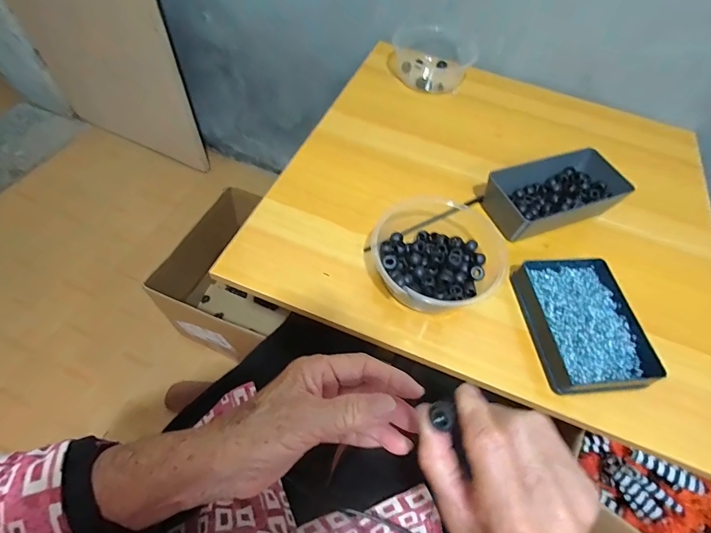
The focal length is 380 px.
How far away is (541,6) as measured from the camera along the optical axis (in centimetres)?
68.9

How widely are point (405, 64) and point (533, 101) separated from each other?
9.50 inches

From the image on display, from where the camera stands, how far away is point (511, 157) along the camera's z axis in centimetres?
58.2

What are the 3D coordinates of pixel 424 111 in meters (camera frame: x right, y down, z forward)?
(0.109, -0.246, 0.597)

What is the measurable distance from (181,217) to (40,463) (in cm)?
104.0

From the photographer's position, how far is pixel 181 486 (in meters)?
0.230

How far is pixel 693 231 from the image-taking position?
0.530m

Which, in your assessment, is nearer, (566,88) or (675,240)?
(675,240)

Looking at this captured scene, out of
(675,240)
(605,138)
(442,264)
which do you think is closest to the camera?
(442,264)

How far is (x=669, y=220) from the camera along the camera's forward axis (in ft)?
1.771

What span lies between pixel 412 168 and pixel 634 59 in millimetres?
499

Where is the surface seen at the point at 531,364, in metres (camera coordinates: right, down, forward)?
(0.200, 0.111, 0.427)

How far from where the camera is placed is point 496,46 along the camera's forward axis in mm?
734

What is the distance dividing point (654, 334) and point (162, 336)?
0.931 metres

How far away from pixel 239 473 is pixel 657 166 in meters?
0.710

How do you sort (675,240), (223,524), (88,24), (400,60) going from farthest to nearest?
(88,24) → (400,60) → (675,240) → (223,524)

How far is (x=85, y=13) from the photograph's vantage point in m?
1.101

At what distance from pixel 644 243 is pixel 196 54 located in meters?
1.097

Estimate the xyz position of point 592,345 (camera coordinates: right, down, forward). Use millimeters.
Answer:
(254, 84, 402)

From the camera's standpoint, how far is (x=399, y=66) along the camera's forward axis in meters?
0.698

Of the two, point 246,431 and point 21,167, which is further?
point 21,167

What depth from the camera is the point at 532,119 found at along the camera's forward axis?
2.093 feet

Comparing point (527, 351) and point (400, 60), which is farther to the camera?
point (400, 60)
